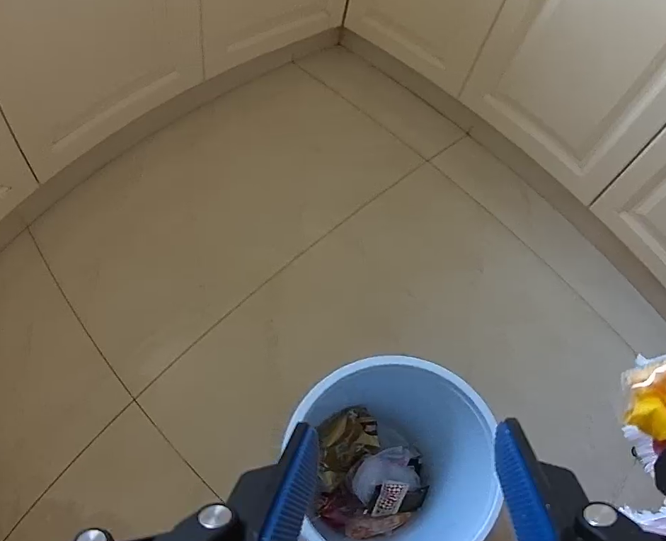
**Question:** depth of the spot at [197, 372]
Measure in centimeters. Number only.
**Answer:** 69.7

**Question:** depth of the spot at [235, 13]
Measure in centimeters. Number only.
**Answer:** 82.5

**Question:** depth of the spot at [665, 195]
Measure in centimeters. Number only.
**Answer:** 69.3

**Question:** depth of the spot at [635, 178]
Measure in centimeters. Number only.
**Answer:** 73.1

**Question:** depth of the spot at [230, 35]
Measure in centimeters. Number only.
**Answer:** 86.7

